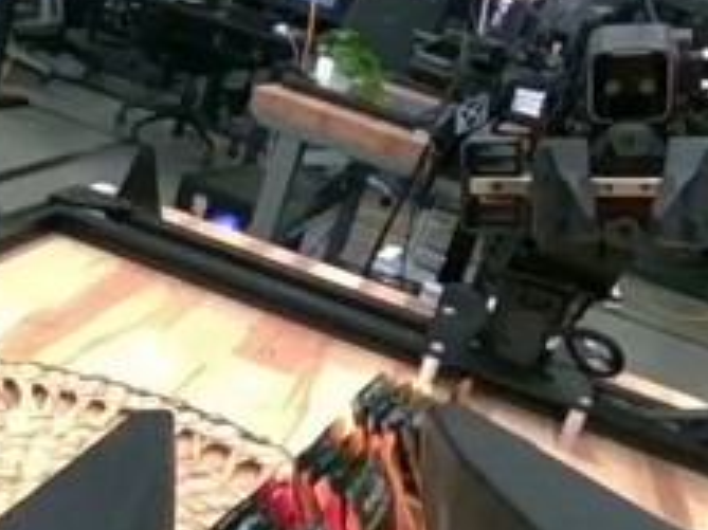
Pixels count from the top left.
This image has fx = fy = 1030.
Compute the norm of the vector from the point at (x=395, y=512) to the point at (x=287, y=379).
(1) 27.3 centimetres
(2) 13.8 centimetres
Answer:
1
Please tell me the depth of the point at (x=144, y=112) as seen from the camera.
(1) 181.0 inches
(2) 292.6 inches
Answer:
1
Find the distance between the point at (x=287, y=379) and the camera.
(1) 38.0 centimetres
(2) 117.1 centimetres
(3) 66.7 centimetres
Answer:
3
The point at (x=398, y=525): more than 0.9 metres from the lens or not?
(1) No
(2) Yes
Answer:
1
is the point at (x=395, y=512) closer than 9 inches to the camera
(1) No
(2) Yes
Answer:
1
